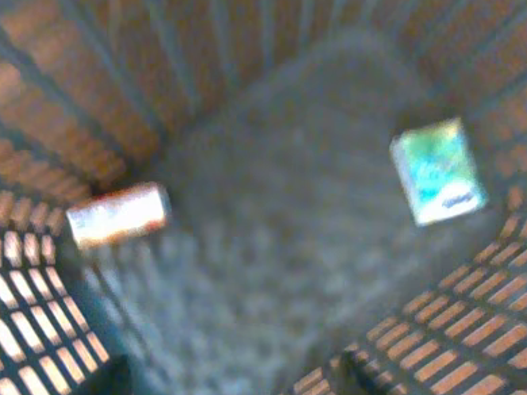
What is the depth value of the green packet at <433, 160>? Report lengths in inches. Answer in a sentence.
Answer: The estimated depth of the green packet at <433, 160> from the camera is 15.1 in.
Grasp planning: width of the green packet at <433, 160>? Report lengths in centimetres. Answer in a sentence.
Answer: The real width of the green packet at <433, 160> is roughly 6.4 cm.
